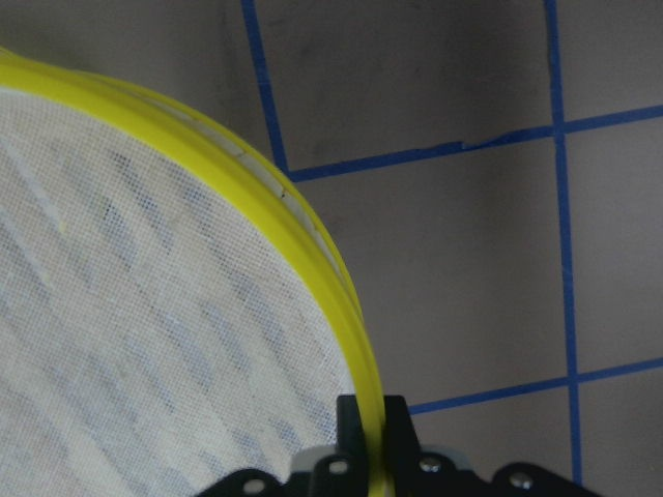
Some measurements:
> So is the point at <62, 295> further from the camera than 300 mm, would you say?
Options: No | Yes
No
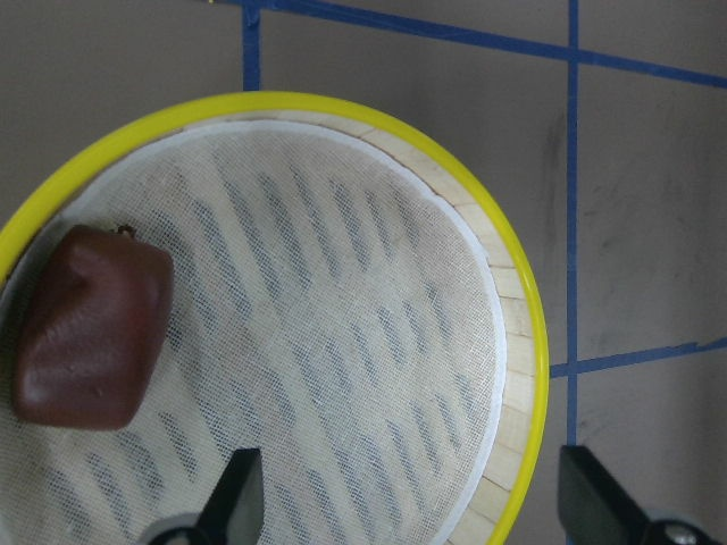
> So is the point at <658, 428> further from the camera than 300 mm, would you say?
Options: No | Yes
Yes
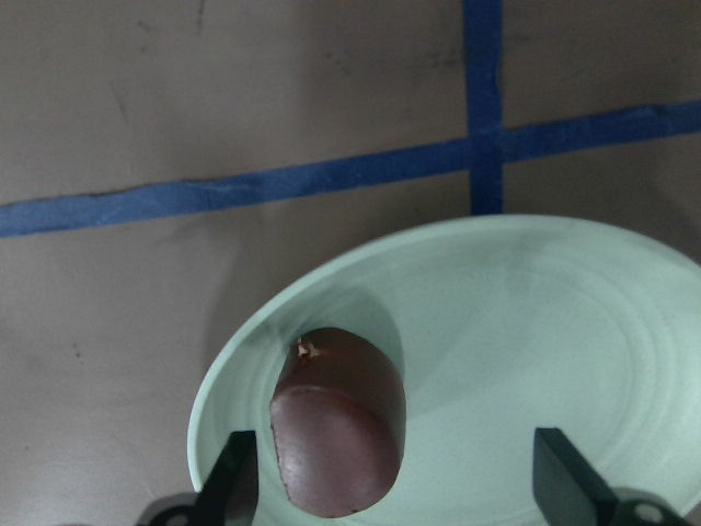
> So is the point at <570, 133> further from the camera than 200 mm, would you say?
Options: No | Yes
No
